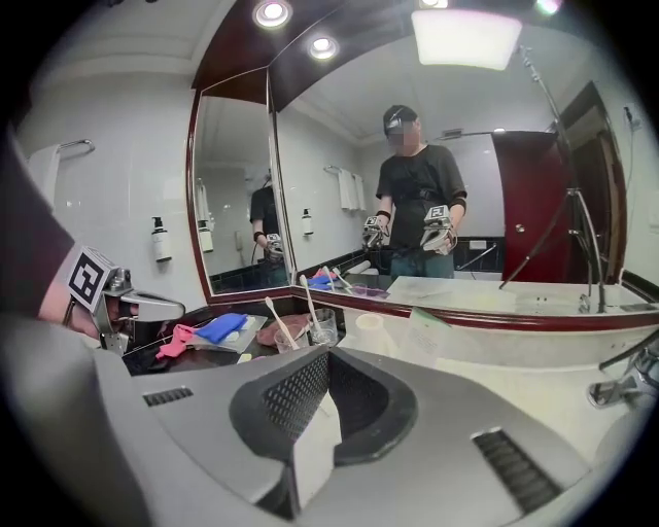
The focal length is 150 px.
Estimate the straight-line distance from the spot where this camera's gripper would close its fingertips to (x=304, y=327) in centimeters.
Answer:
40.4

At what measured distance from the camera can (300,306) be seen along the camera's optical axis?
563 millimetres

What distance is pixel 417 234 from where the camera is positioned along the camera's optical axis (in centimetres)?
81.3

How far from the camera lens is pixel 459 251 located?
184.5 cm

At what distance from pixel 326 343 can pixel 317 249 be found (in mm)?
792

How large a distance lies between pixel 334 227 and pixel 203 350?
1.147m

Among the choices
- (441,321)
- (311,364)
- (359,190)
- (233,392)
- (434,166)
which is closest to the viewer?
(233,392)

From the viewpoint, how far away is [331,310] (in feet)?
1.443

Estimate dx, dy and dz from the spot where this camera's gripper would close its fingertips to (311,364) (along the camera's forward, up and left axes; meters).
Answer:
(-0.023, -0.005, 0.005)

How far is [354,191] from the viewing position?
55.40 inches

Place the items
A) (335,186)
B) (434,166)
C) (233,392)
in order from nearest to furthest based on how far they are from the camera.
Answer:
(233,392) → (434,166) → (335,186)

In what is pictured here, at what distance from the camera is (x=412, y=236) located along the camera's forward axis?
0.833m

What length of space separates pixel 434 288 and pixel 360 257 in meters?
1.017

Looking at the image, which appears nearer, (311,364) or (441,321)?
(311,364)

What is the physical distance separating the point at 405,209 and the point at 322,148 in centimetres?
87.5

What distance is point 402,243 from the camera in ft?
2.901

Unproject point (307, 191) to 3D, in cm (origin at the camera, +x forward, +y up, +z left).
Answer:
(100.9, 52.6, 16.5)

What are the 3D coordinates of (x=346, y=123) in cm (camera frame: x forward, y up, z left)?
(118.9, 141.5, -14.9)

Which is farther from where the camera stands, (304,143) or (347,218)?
(347,218)

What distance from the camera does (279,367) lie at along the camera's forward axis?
6.9 centimetres

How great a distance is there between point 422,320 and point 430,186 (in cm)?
80.2

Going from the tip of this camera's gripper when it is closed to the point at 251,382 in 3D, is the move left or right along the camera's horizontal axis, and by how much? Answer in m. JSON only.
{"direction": "left", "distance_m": 0.027}

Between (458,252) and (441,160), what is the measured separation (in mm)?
1762

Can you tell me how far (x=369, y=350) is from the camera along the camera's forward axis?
0.322 metres

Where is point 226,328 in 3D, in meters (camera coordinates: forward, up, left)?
(0.421, -0.195, 0.334)

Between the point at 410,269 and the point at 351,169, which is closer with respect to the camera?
the point at 410,269

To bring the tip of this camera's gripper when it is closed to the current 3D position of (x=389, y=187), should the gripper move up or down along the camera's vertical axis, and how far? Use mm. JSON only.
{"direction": "up", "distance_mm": 553}
